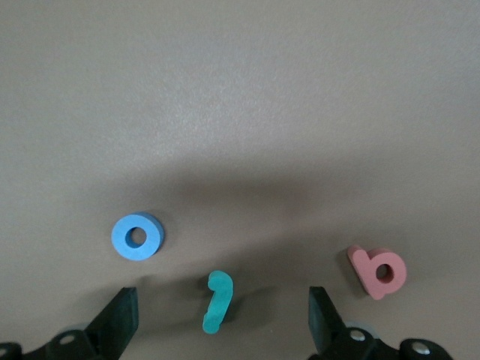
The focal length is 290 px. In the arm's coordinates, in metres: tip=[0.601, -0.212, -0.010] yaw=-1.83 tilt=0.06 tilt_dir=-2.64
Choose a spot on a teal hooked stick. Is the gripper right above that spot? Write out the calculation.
Teal hooked stick: pixel (217, 301)
Where the gripper would land: (224, 293)
Gap right in the image ≈ -0.003 m
Gap up in the image ≈ -0.001 m
Image right, in the arm's axes = (cos(yaw), sin(yaw)) = (cos(-1.83), sin(-1.83)) = (-0.256, -0.967)
Image up, in the arm's axes = (-sin(yaw), cos(yaw)) = (0.967, -0.256)
Move = gap right × image right + gap up × image up = -0.003 × (-0.256, -0.967) + (-0.001) × (0.967, -0.256) = (0.000, 0.003) m
Goal = tip + move = (0.601, -0.212) + (0.000, 0.003) = (0.601, -0.209) m
Distance to move = √(0.000² + 0.003²) = 0.003 m
Lined up (within 0.02 m)? 0.003 < 0.02, so yes
